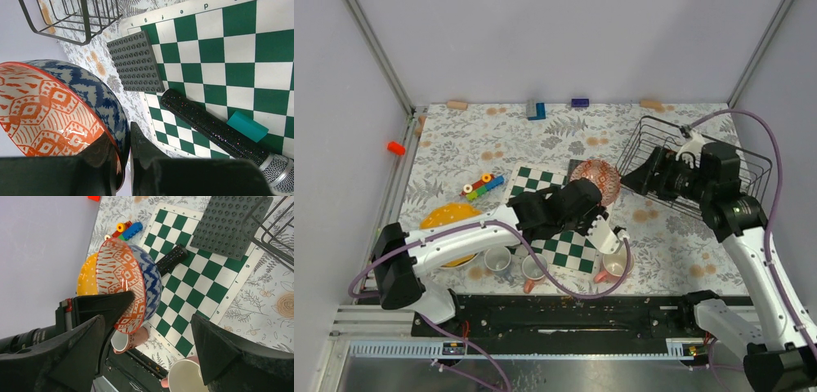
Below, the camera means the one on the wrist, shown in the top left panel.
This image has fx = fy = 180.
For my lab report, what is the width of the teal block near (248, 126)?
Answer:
2.6 cm.
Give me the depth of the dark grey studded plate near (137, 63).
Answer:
37.6 cm.
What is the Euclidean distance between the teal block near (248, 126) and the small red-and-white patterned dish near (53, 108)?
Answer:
27.2 cm.
